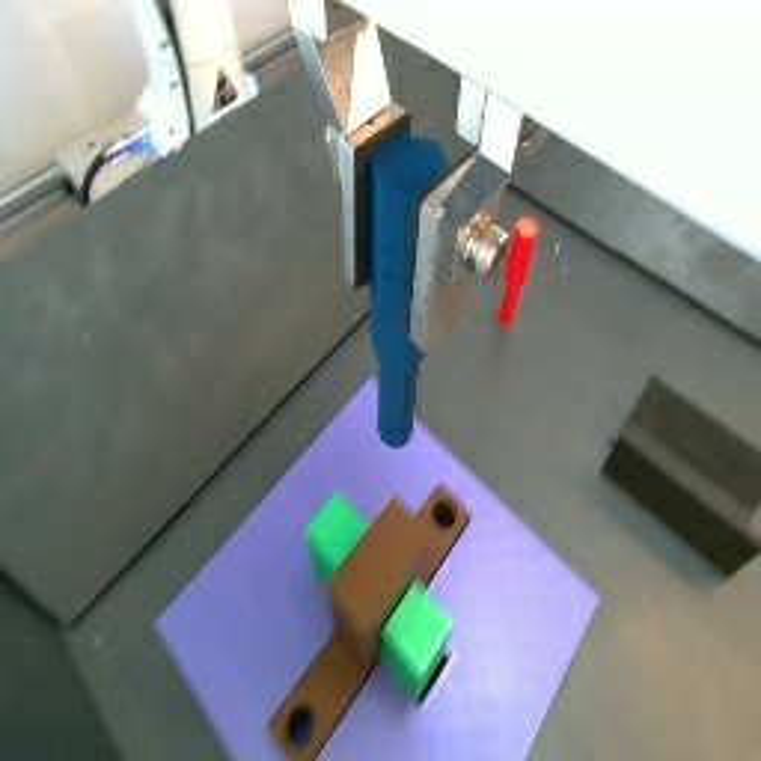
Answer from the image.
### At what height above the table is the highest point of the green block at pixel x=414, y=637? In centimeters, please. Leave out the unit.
10.8

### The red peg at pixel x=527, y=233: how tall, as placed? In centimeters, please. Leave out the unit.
10.1

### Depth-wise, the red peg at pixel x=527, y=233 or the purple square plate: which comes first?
purple square plate

